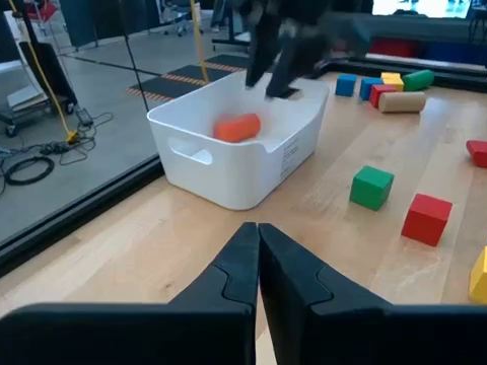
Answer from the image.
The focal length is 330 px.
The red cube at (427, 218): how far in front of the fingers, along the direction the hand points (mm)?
approx. 155 millimetres
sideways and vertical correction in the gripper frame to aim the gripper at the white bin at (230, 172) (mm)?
left: 6 millimetres and down: 39 millimetres
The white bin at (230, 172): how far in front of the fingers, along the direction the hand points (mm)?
approx. 199 millimetres
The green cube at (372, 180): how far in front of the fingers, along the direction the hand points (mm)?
approx. 208 millimetres
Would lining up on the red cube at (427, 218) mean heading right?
yes
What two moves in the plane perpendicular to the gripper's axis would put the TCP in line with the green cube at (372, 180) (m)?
right: 0.133 metres and down: 0.050 metres
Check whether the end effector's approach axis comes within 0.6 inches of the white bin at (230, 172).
no
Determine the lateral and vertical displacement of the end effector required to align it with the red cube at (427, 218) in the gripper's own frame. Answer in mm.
right: 160 millimetres and down: 65 millimetres
